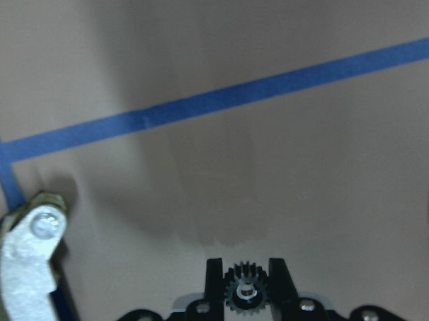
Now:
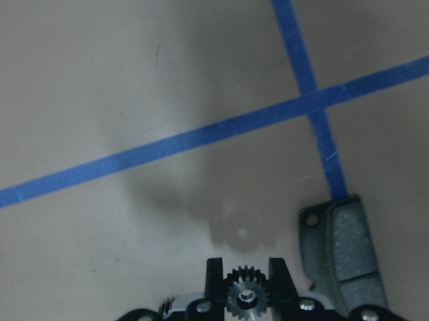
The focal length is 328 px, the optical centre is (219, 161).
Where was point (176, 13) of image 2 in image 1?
out of view
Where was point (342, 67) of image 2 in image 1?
out of view
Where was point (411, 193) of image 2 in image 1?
out of view
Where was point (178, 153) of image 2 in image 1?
[325, 86]
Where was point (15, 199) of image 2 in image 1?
[136, 127]
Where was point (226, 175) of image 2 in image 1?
[371, 114]
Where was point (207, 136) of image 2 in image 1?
[358, 67]
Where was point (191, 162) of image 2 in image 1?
[336, 97]
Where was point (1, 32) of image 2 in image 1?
out of view
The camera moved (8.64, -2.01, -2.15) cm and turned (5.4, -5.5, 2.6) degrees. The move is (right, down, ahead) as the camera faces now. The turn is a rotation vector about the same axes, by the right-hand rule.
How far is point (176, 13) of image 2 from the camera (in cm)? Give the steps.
In image 1: out of view, so can't triangulate
Depth ≈ 16.7 cm
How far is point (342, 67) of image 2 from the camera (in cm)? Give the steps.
In image 1: out of view, so can't triangulate
Depth ≈ 17.3 cm
